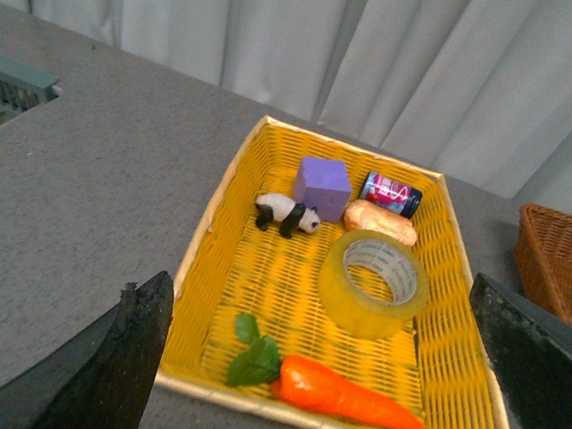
Query: To grasp the tape, what opening width is needed (millimeters)?
Result: Around 102 millimetres
